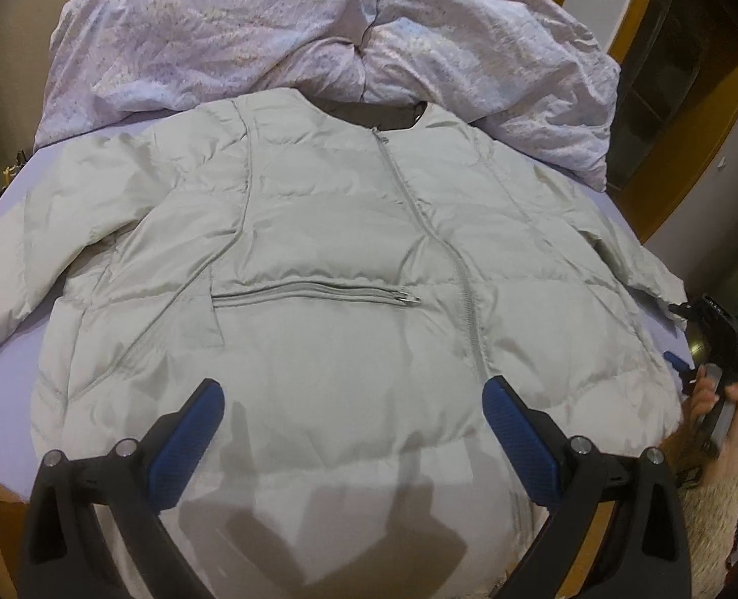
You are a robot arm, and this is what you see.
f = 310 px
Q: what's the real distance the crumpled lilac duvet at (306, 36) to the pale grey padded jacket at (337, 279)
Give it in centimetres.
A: Approx. 39.3 cm.
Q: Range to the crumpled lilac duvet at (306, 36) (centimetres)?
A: Approx. 31.8 cm.
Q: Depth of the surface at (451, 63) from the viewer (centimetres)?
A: Approx. 37.5 cm.
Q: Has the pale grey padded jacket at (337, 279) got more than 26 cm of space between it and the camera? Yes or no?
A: No.
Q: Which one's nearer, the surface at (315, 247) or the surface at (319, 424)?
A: The surface at (319, 424).
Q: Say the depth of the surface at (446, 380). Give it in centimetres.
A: Approx. 16.5 cm.
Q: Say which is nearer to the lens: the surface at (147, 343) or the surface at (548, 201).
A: The surface at (147, 343).
